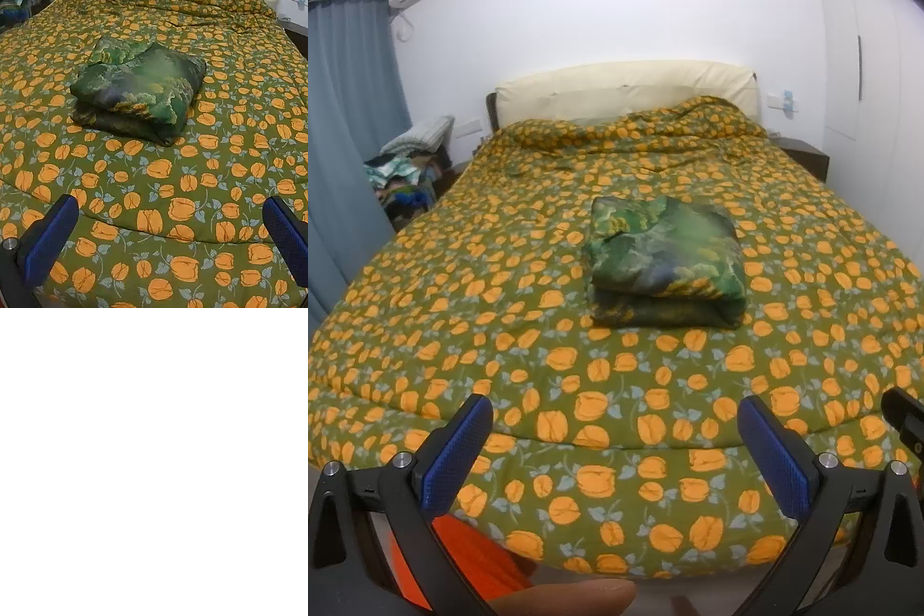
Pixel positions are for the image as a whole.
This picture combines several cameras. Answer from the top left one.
From the image, the width of the green patterned garment @ [140, 91] is estimated at 276 millimeters.
